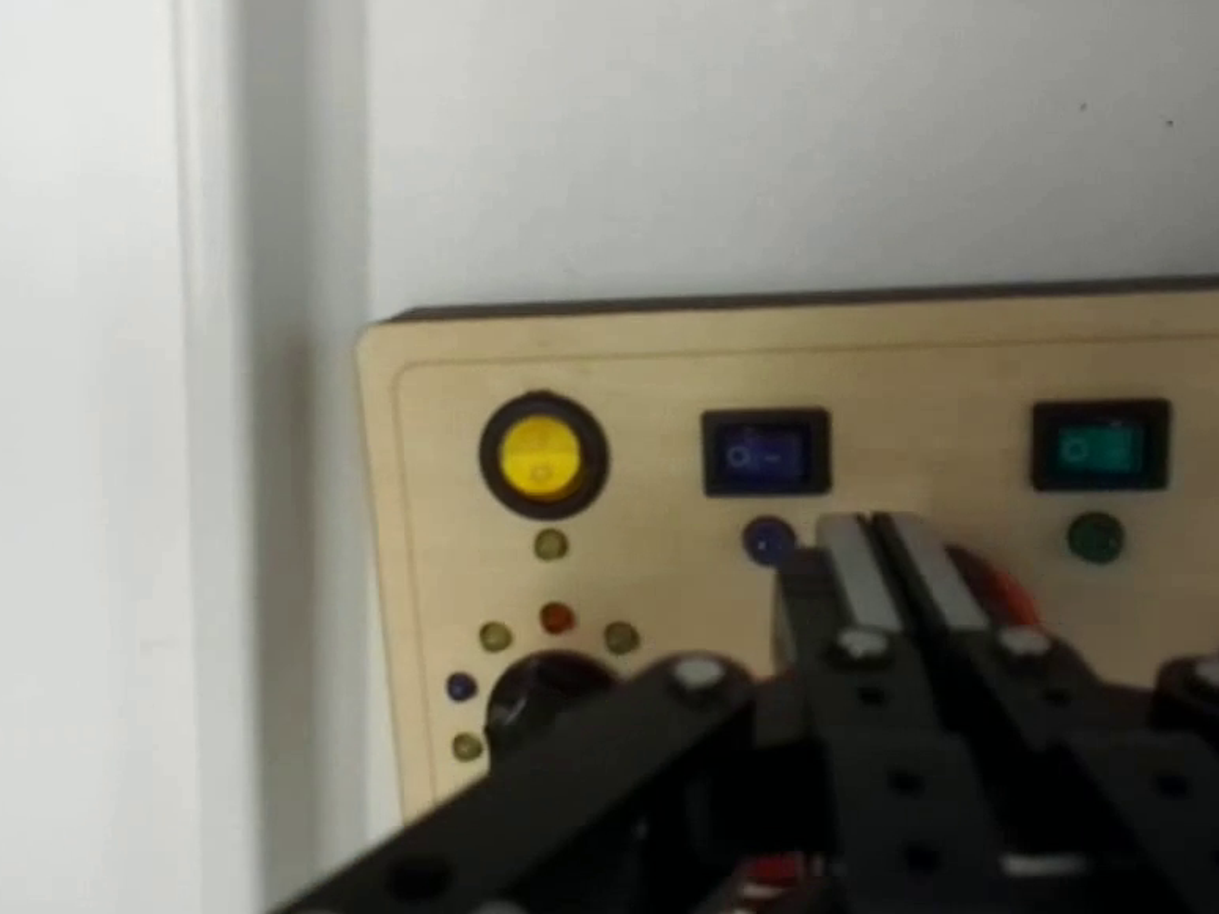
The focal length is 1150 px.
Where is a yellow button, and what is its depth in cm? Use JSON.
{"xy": [543, 458], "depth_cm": 19.5}
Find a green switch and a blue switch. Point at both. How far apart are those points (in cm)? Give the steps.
Green switch: at (1100, 444), depth: about 18.3 cm
Blue switch: at (765, 455), depth: about 19.0 cm
Difference in the image plane: about 5.3 cm
Depth difference = 19.0 - 18.3 = 0.7 cm
Distance = sqrt(difference in the image plane^2 + depth difference^2) = sqrt(5.3^2 + 0.7^2) = 5.3 cm
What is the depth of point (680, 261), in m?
0.22
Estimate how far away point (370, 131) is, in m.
0.22
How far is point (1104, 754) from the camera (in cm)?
10.4
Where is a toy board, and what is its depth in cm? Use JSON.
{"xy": [933, 444], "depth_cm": 18.7}
